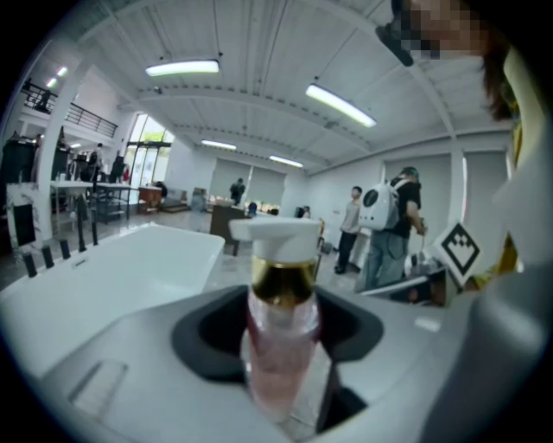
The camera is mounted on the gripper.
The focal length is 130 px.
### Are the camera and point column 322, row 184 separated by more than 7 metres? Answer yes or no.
No

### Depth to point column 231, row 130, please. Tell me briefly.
The depth of point column 231, row 130 is 3.36 metres.

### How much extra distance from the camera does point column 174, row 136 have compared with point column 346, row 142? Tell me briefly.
In this image, point column 174, row 136 is behind point column 346, row 142 by roughly 0.44 metres.

